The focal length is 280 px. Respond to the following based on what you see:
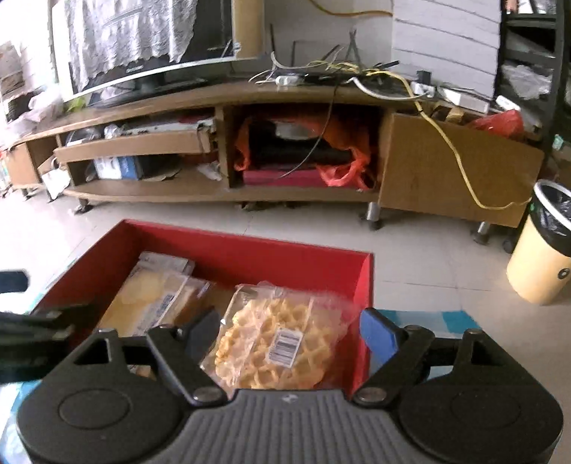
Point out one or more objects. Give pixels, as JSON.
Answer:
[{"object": "clear waffle bag", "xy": [275, 342]}]

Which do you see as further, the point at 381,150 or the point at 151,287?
the point at 381,150

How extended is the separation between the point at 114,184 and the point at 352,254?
3.011 ft

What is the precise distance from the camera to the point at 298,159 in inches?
27.73

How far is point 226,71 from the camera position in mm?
900

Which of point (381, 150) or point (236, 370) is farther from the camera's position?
point (381, 150)

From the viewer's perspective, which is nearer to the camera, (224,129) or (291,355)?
(291,355)

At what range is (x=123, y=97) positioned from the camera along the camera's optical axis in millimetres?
853

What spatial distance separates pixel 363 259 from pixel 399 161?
429 millimetres

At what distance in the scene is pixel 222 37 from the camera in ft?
2.165

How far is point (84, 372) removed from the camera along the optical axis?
0.170 feet

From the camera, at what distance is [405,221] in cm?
82.0

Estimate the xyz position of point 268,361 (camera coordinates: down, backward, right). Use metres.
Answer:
(0.082, -0.164, -0.011)

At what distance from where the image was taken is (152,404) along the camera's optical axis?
4.7 centimetres

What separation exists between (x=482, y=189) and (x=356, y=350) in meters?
0.587

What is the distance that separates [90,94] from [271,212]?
110.1 centimetres

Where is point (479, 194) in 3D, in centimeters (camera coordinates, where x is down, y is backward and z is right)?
(-9.5, -55.1, 46.3)

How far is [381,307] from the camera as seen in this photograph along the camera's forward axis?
0.580m
